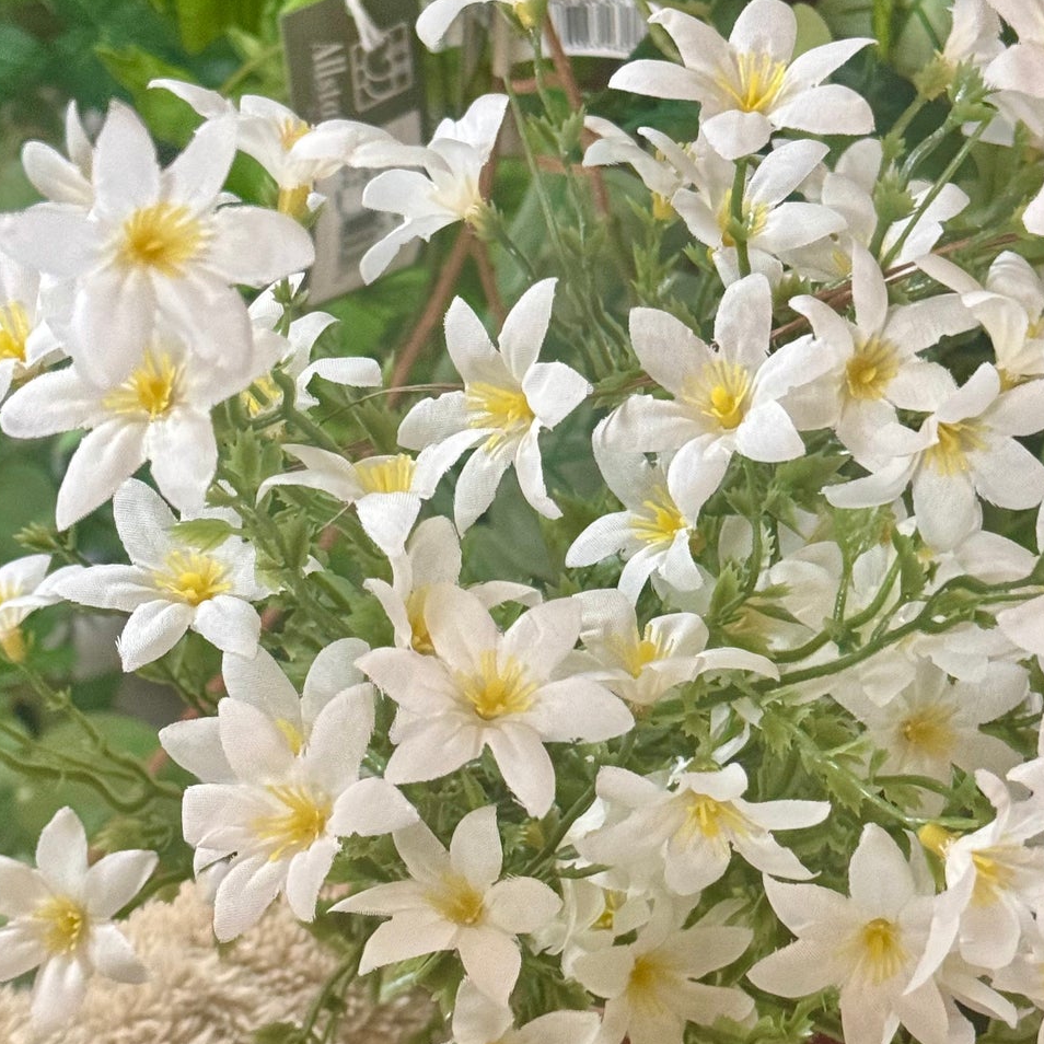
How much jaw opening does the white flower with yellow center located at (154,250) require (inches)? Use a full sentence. The width of the white flower with yellow center located at (154,250) is 2.0 in.
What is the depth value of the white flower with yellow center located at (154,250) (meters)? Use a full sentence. From where the picture was taken, the white flower with yellow center located at (154,250) is about 0.348 m away.
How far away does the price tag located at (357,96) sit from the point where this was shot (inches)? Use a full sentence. In this image, the depth of the price tag located at (357,96) is roughly 22.3 in.
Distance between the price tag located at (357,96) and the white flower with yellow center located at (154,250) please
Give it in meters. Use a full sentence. As the crow flies, the price tag located at (357,96) to the white flower with yellow center located at (154,250) is 0.231 m.
